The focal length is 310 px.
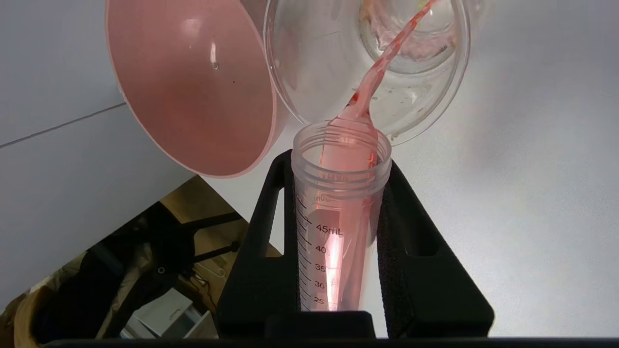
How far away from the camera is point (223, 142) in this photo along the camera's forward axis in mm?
270

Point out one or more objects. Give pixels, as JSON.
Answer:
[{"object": "beaker", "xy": [435, 92]}]

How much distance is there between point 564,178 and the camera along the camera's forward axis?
19.9 cm

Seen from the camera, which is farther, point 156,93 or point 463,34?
point 156,93

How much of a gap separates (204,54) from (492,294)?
0.325 metres

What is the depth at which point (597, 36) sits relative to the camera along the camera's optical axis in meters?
0.162

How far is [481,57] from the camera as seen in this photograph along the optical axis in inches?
7.48

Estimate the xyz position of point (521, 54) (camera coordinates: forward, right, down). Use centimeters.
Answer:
(18.0, 12.5, -6.8)

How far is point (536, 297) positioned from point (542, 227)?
6.9 cm

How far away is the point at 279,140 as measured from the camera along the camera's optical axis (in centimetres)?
30.3

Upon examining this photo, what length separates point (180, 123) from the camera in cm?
27.1

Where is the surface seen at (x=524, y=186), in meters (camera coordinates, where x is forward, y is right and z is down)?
(0.213, 0.151, 0.010)

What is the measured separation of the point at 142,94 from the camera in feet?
0.842

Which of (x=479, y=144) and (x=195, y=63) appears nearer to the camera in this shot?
(x=479, y=144)

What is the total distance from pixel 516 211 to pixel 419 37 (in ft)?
0.465

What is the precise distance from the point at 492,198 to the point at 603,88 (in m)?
0.091

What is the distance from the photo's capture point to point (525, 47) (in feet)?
0.583

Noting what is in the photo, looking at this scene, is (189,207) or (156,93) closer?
(156,93)
